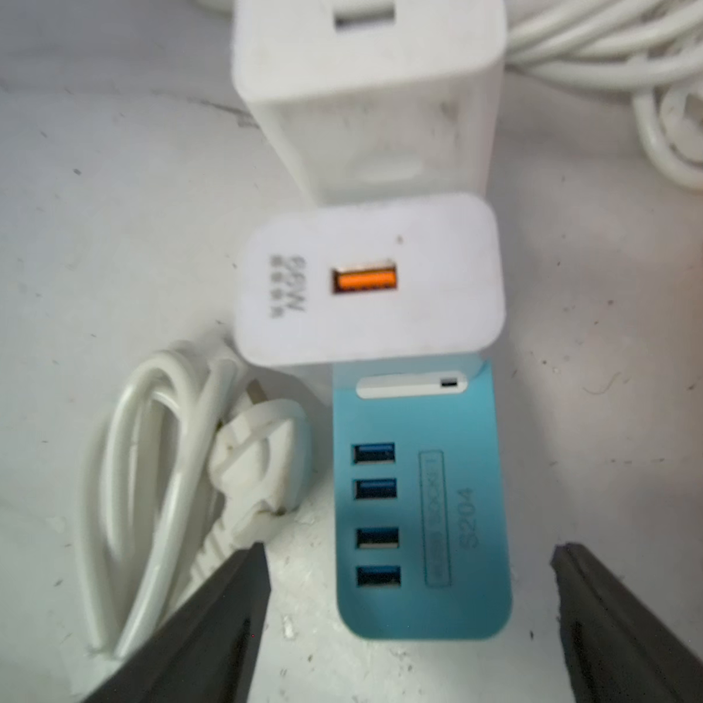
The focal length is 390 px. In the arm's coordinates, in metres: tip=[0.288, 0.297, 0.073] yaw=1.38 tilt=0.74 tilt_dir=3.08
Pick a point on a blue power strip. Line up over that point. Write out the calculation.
Blue power strip: pixel (421, 516)
Where the gripper would land: (413, 553)
Gap right in the picture: about 0.002 m
Gap up in the picture: about 0.010 m
Picture right, in the arm's axes = (cos(yaw), sin(yaw)) = (cos(1.38), sin(1.38)) = (0.190, 0.982)
Picture up, in the arm's axes = (-sin(yaw), cos(yaw)) = (-0.982, 0.190)
Move = gap right * picture right + gap up * picture up = 0.002 * (0.190, 0.982) + 0.010 * (-0.982, 0.190) = (-0.009, 0.004) m
Target = tip + move = (0.288, 0.297) + (-0.009, 0.004) = (0.279, 0.301) m
Distance to move = sqrt((-0.009)^2 + 0.004^2) = 0.010 m
Lined up before moving (within 0.02 m)? 0.010 < 0.02, so yes
